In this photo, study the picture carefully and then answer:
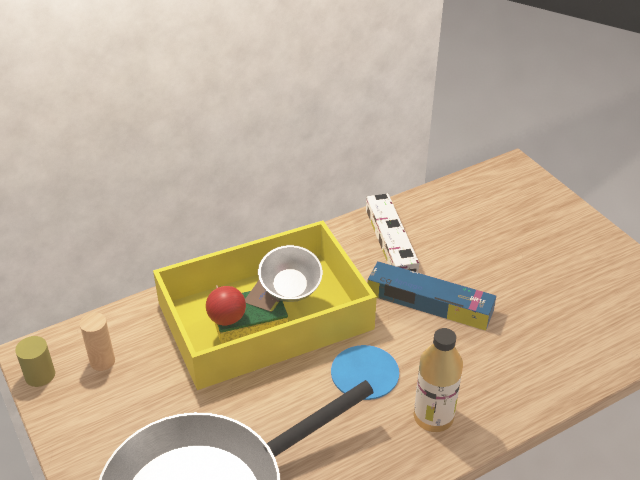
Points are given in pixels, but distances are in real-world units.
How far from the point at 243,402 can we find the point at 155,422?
0.467 feet

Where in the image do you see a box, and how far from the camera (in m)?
(432,295), 1.426 m

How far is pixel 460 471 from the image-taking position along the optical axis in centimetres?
122.4

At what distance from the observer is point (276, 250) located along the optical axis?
1.415 meters

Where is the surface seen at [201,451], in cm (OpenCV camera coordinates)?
(-16.7, 29.8, 124.3)

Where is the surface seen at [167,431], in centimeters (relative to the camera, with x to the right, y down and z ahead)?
(-21.4, 26.9, 123.8)

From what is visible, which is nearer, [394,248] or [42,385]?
[42,385]

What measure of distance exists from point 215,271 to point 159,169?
0.364 metres

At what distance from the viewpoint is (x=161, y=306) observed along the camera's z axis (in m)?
1.442

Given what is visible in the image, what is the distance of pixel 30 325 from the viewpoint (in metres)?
1.805

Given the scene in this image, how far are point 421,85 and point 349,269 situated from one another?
2.293ft

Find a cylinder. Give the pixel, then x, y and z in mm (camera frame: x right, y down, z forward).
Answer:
[35,361], at (-418, 179, 1298)

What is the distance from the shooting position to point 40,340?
1.318 m

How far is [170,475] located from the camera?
1214 millimetres

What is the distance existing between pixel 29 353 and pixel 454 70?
2.679 meters

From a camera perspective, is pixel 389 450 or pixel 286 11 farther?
pixel 286 11

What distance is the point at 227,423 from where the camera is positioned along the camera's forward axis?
1.236 metres

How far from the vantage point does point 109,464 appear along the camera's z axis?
3.877ft

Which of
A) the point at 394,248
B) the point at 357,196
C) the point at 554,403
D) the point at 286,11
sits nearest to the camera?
the point at 554,403
